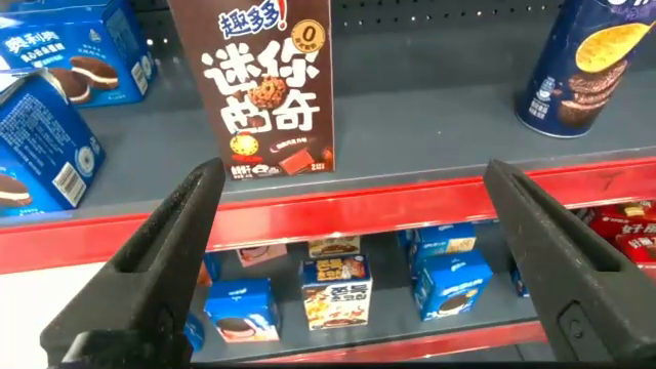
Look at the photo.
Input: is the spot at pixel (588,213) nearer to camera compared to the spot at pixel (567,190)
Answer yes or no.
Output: no
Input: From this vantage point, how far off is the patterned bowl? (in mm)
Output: I don't see a patterned bowl.
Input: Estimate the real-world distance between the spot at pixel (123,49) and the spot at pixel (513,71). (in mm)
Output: around 427 millimeters
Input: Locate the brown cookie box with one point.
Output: (269,87)
